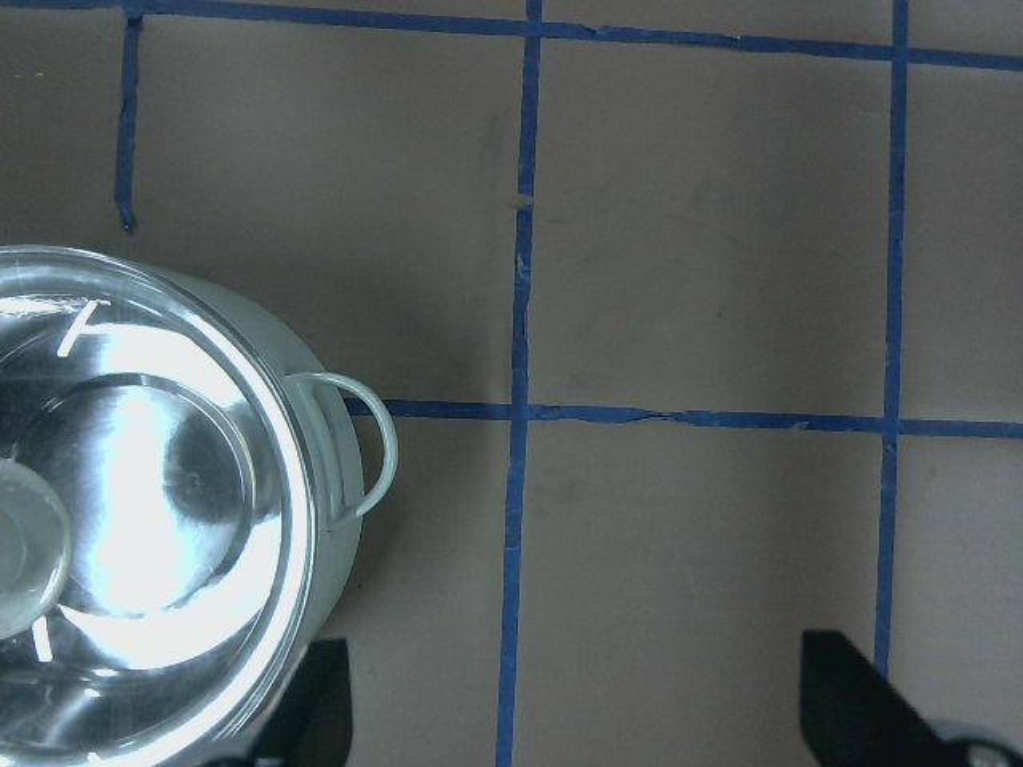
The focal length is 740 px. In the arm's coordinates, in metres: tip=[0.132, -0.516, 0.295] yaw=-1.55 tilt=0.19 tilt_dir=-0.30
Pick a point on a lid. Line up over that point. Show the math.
Lid: at (157, 518)
Spot straight below the gripper: (508, 512)
Gap right in the image ≈ -0.195 m
Gap up in the image ≈ 0.006 m
Image right, in the arm's axes = (cos(yaw), sin(yaw)) = (cos(-1.55), sin(-1.55)) = (0.021, -1.000)
Image up, in the arm's axes = (-sin(yaw), cos(yaw)) = (1.000, 0.021)
Move = gap right × image right + gap up × image up = -0.195 × (0.021, -1.000) + 0.006 × (1.000, 0.021) = (0.002, 0.195) m
Target = tip + move = (0.132, -0.516) + (0.002, 0.195) = (0.134, -0.321) m
Length of the move = √(0.002² + 0.195²) = 0.195 m
Lined up before the move (within 0.02 m)? 0.195 ≥ 0.02, so no
